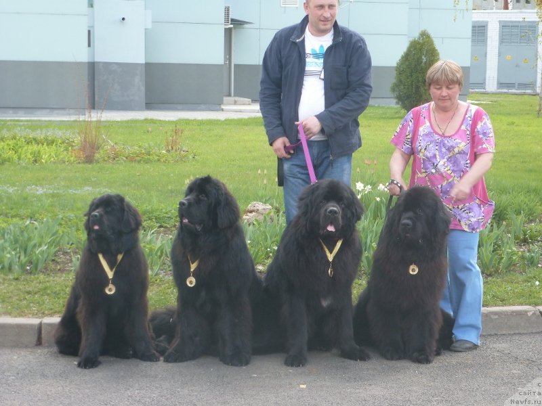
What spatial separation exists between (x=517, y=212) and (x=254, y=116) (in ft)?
59.5

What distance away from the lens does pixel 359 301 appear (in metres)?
6.15

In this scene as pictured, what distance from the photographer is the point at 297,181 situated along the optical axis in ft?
20.7

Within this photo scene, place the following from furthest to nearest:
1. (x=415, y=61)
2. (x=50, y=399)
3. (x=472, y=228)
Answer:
(x=415, y=61)
(x=472, y=228)
(x=50, y=399)

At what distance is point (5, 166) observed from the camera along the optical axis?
1348 cm

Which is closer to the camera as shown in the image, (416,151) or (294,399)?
(294,399)

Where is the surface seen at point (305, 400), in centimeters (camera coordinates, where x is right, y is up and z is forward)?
(22, -128, 490)

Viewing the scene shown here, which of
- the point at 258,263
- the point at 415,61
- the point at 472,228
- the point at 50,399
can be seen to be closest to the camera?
the point at 50,399

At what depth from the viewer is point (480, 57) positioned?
4959cm

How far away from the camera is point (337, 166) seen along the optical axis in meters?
6.23

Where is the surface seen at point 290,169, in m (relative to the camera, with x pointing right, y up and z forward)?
(0.17, 0.28, 6.30)

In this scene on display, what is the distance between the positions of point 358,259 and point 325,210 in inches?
22.6

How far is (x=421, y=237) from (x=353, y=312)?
3.25 ft

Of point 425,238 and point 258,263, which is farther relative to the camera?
point 258,263

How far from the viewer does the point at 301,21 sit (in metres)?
6.48

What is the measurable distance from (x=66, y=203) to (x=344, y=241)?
537 cm

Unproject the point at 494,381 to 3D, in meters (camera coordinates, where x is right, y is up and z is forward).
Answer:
(1.56, -1.25, 5.27)

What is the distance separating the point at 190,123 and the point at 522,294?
16.8 meters

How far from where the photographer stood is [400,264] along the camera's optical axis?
5566 mm

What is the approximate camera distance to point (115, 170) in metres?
13.2

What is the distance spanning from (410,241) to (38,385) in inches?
109

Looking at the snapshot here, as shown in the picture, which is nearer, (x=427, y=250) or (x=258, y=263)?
(x=427, y=250)

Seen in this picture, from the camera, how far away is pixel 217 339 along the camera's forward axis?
5.71 m
